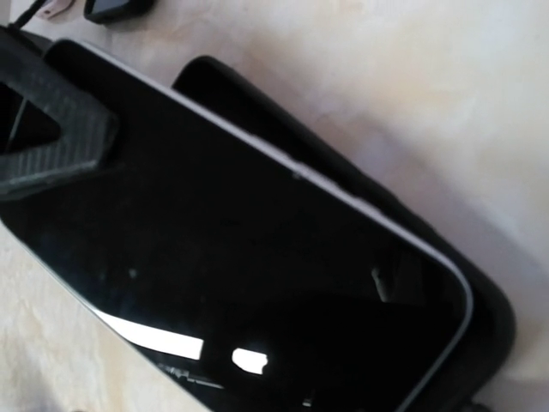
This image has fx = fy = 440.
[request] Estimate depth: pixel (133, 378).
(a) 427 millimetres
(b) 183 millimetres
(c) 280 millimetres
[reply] b
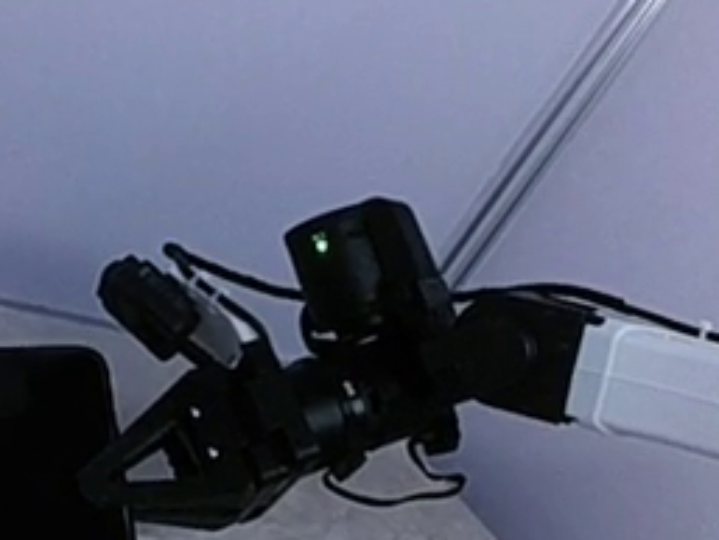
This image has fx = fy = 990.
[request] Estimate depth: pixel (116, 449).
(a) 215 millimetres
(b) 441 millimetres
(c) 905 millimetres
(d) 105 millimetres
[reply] b
